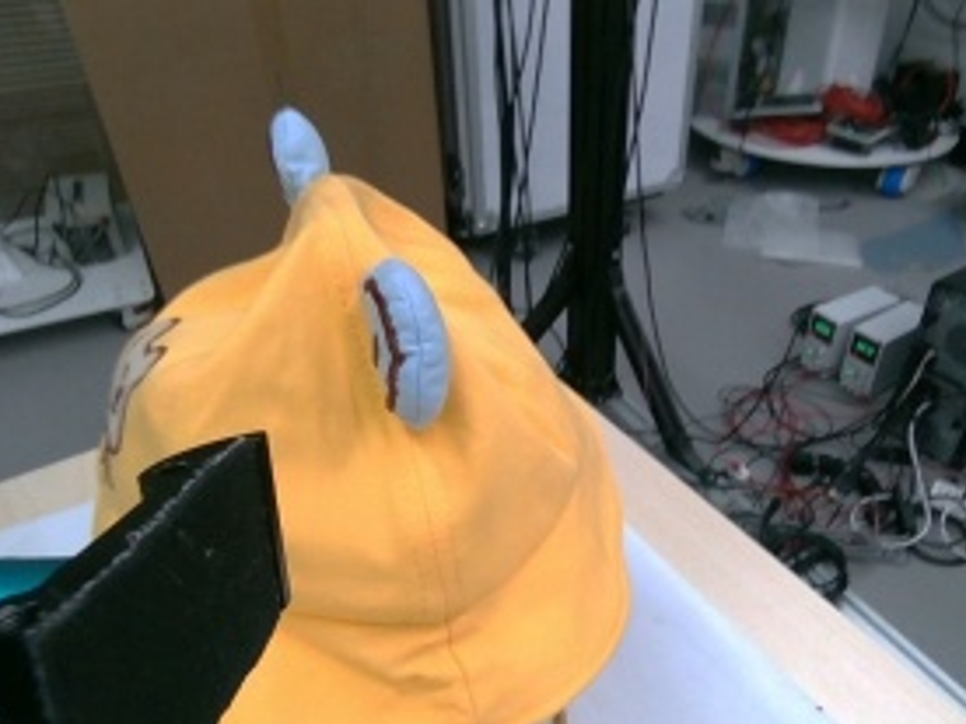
Is a rightward sweep from the image centre the one that risks meeting the little grey-white ear at pixel (x=299, y=152)?
(A) yes
(B) no
(B)
In a left-right mirrored copy of this photo, which side shows the little grey-white ear at pixel (x=299, y=152), left or right?
(A) left
(B) right
(B)
